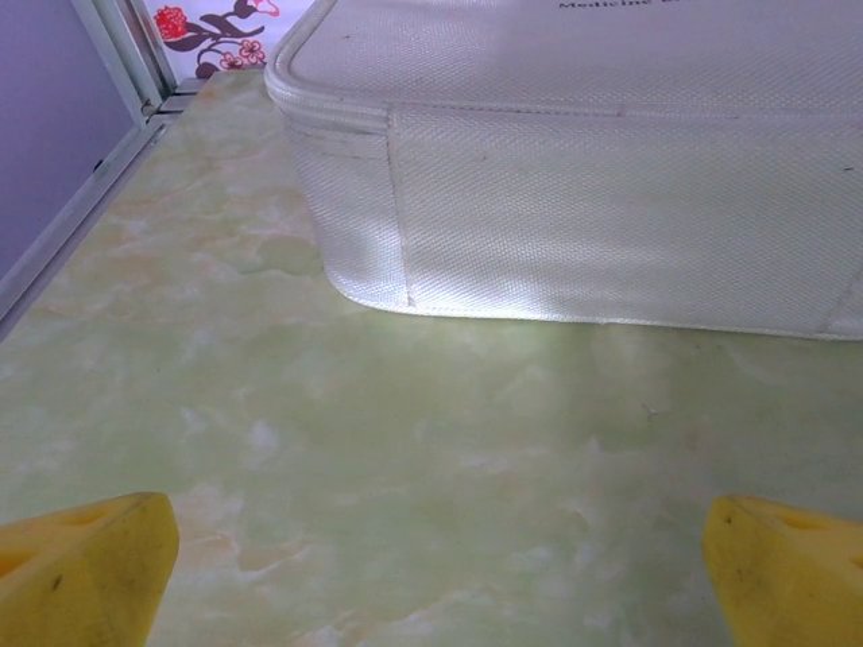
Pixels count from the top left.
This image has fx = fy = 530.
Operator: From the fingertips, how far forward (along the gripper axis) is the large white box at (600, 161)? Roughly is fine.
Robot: 9 cm
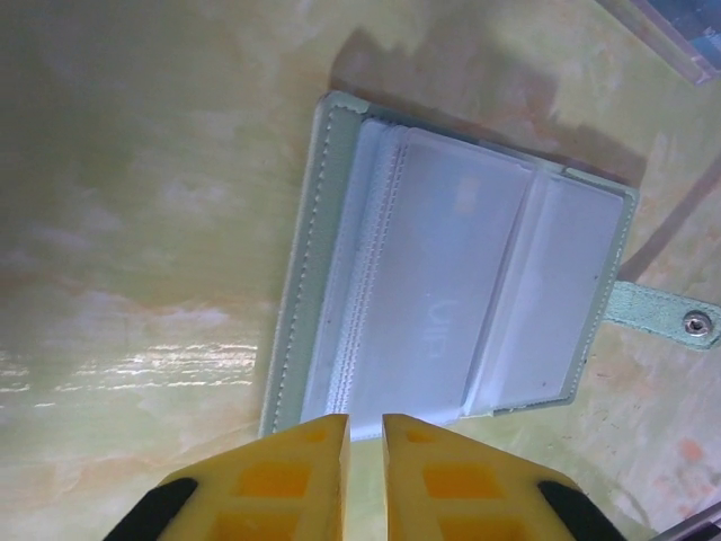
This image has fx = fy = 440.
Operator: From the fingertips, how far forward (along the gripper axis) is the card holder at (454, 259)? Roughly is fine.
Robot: 6 cm
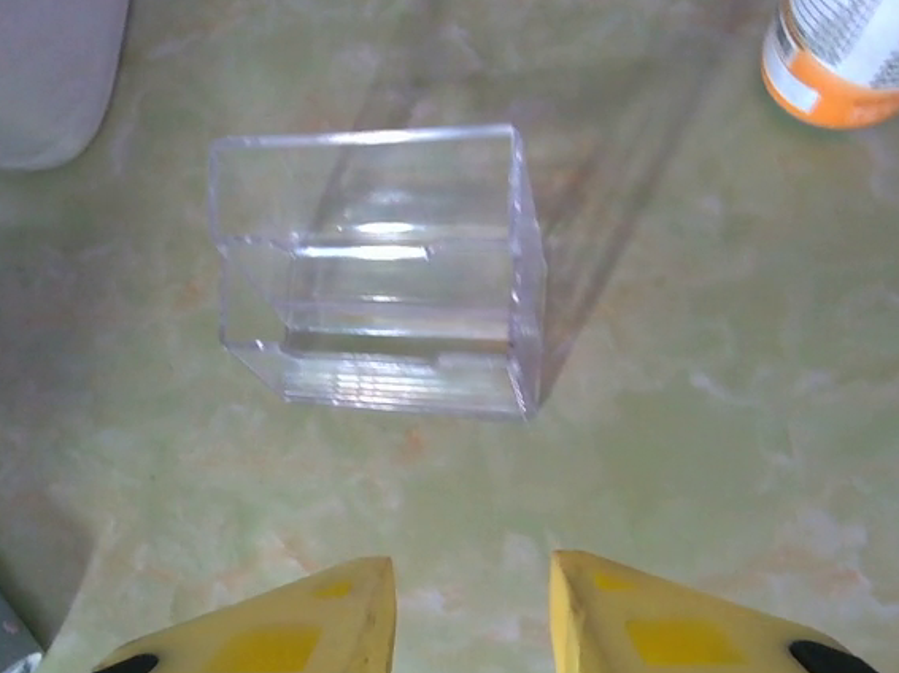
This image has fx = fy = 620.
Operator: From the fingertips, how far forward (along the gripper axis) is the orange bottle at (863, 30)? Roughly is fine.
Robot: 11 cm
